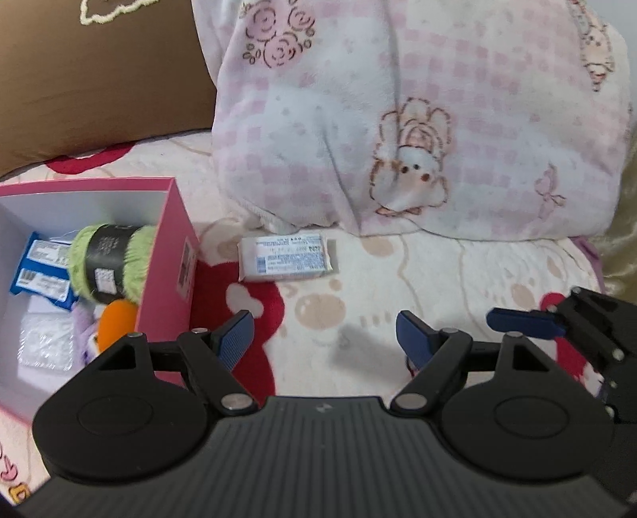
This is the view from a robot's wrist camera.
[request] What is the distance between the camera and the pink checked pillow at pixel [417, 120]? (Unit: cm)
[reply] 26.8 centimetres
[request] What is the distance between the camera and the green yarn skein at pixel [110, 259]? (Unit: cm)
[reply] 19.7 centimetres
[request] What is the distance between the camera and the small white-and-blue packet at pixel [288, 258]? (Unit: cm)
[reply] 28.3 centimetres
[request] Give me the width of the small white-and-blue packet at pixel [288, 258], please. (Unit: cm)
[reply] 4.5 centimetres
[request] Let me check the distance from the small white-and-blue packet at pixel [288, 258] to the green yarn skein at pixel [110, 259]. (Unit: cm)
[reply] 16.4 centimetres
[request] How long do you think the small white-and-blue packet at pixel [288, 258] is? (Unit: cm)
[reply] 10.0 centimetres
